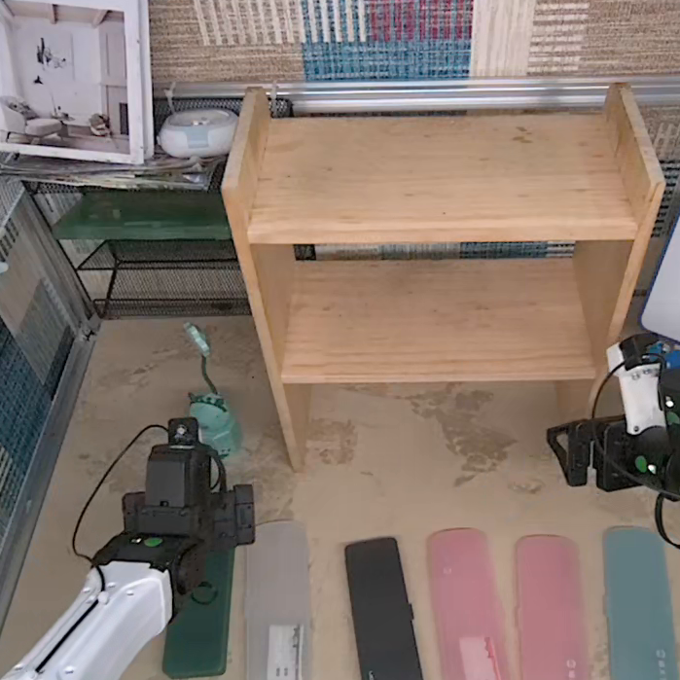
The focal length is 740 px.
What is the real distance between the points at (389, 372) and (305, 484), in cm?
24.8
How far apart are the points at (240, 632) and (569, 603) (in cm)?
40.3
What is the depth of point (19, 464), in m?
1.078
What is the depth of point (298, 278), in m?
0.977
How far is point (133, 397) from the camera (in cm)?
113.3
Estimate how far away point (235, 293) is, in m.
0.753
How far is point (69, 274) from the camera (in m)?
1.027
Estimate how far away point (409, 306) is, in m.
0.938
